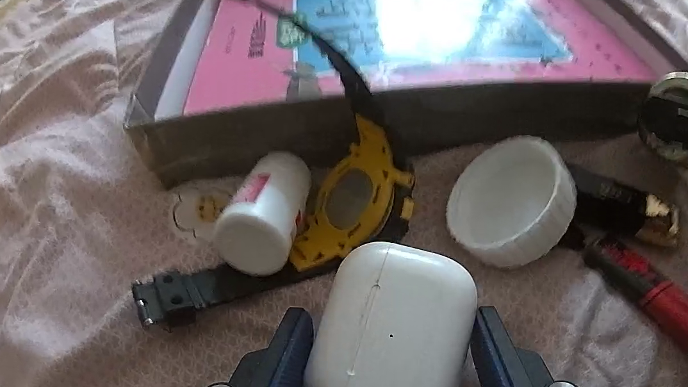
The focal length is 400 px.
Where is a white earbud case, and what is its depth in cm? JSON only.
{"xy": [392, 339], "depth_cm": 10.1}
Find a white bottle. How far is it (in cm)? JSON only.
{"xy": [261, 224], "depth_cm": 12.1}
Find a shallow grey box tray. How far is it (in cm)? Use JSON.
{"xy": [273, 125], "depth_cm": 14.6}
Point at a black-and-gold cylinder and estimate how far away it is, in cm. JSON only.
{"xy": [632, 205], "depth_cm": 15.4}
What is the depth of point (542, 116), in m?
0.168
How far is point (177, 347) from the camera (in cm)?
11.7
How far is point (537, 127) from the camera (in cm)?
17.4
